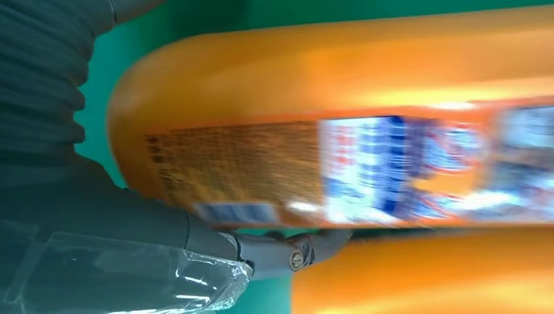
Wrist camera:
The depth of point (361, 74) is 8 cm.
